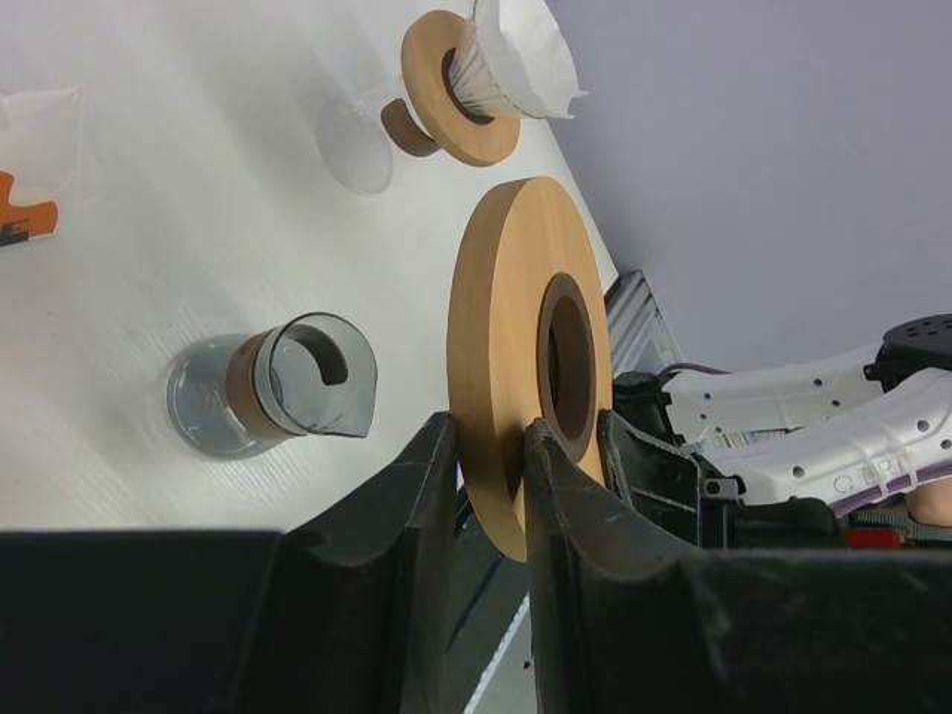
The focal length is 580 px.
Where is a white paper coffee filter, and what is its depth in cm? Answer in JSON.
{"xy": [513, 67], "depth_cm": 38.2}
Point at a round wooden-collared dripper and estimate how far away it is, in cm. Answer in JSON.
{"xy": [478, 140], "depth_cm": 44.6}
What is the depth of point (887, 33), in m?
0.618
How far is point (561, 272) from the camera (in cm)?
18.6
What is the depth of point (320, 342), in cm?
35.3
